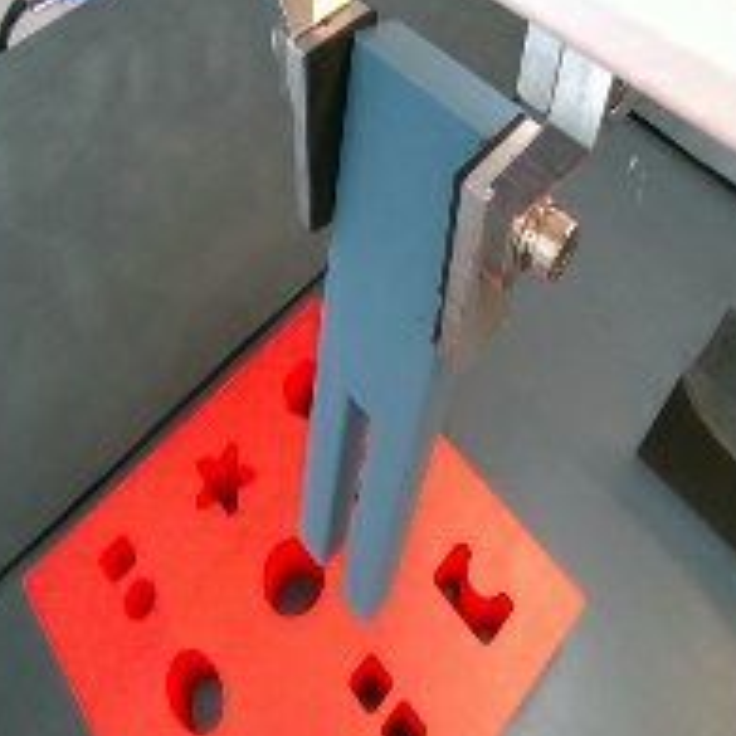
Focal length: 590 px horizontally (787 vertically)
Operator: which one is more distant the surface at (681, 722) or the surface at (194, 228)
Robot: surface at (194, 228)
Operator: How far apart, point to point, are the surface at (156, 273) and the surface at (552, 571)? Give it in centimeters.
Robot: 30.3
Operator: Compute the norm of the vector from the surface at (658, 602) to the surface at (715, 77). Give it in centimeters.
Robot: 36.8
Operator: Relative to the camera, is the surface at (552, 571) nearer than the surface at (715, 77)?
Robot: no
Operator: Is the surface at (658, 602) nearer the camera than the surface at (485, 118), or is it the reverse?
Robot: surface at (485, 118)
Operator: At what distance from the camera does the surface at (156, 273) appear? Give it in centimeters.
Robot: 42.1
